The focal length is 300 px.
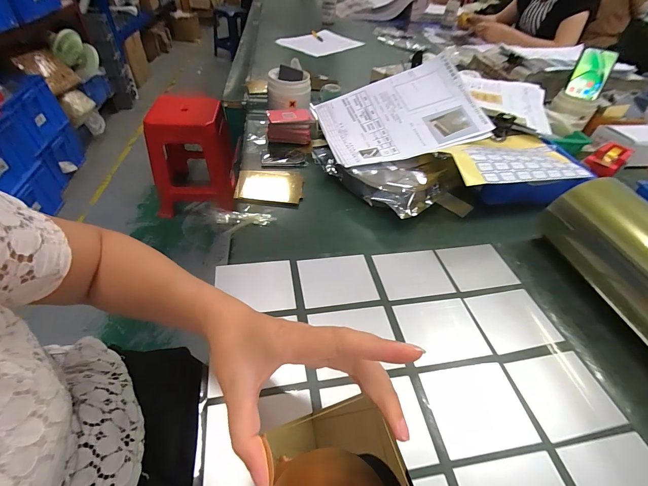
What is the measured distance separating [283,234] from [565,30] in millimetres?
1436

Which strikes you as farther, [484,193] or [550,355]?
[484,193]

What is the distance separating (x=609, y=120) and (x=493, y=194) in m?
0.48

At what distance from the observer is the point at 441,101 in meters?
0.59

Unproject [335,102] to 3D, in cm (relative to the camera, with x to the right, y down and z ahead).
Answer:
(2.5, -29.3, 63.7)

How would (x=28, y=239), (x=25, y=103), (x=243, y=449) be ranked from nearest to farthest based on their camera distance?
(x=243, y=449) < (x=28, y=239) < (x=25, y=103)

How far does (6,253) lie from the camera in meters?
0.19

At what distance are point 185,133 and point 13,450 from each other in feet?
4.25

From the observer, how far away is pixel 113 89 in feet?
6.93

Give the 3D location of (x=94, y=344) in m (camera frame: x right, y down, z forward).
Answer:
(-0.305, 0.135, 0.404)

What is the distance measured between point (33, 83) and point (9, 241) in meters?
1.84

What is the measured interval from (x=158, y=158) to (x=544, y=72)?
4.748 ft

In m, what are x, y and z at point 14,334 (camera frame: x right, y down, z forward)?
(-0.223, 0.066, 0.220)

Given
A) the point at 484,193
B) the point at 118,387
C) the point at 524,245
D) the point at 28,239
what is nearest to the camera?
the point at 28,239

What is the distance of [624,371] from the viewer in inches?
14.21

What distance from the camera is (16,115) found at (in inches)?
50.55

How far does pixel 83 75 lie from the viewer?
6.237 ft

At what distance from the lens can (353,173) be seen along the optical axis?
20.70 inches

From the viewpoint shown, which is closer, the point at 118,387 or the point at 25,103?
the point at 118,387

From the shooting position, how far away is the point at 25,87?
1380mm

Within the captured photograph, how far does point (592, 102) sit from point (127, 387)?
1081mm

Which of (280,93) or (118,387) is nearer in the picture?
(118,387)

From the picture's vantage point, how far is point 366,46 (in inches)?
45.86
